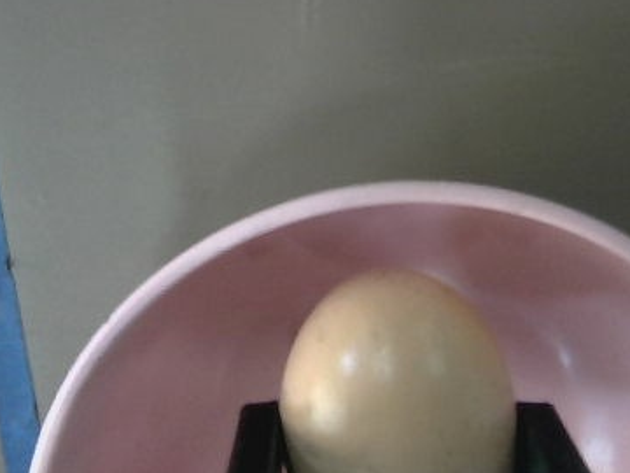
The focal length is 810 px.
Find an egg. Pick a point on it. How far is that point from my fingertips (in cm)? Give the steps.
Where the fingertips would meet: pixel (396, 451), depth ~ 16.0 cm
Egg: pixel (396, 402), depth ~ 13.6 cm
Forward = object depth - fingertip depth = 13.6 - 16.0 = -2.4 cm
Right of the fingertips ~ -0.2 cm
Down from the fingertips ~ -1.7 cm
Distance = sqrt(forward**2 + right**2 + down**2) = sqrt((-2.4)**2 + (-0.2)**2 + (-1.7)**2) = 2.9 cm
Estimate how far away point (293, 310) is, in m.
0.173
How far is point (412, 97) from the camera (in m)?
0.180
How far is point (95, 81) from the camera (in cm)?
17.9
